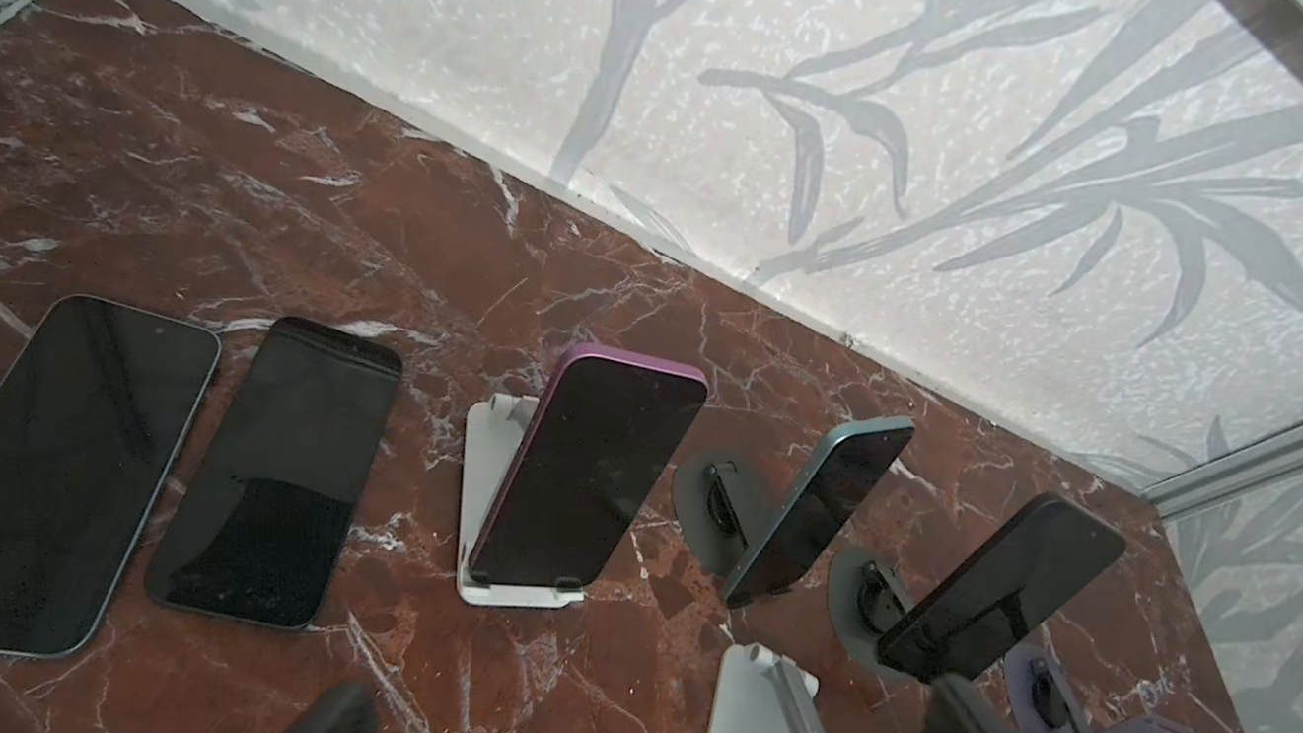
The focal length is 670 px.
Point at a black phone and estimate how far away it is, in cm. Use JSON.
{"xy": [263, 518], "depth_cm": 31.2}
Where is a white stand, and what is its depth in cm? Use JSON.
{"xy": [500, 419], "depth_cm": 39.2}
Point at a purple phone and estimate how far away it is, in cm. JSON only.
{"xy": [618, 406], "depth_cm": 28.7}
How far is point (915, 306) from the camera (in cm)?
64.4
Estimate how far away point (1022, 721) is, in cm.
50.1
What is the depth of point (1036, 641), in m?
0.557
